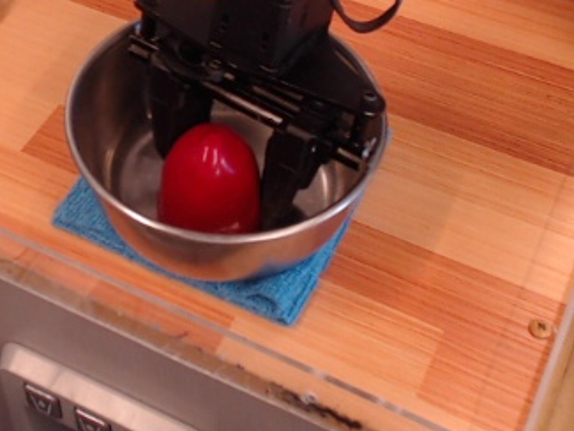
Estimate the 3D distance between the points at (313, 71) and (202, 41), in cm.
4.2
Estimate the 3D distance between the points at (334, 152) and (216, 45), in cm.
5.7
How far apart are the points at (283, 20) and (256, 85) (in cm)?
4.4
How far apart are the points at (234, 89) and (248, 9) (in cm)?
4.3
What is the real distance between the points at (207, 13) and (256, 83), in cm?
3.2
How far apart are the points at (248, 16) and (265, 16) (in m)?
0.007
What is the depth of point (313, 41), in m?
0.394
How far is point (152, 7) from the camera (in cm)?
40.1
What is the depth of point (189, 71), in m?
0.409
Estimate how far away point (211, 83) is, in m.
0.405
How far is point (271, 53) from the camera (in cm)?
37.2
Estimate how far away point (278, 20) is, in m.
0.362
